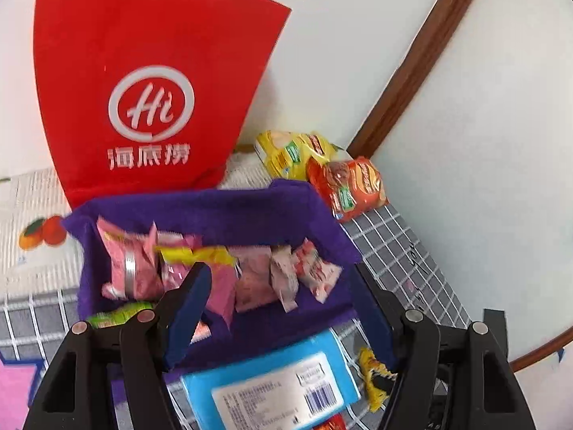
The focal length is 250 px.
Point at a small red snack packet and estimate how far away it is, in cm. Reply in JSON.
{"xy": [351, 189], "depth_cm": 42.2}
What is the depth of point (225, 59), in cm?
19.3
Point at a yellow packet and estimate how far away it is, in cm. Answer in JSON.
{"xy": [284, 153], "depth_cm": 41.1}
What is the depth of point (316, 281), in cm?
30.1
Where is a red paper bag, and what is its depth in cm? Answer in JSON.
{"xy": [149, 70], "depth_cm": 16.2}
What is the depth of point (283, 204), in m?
0.37
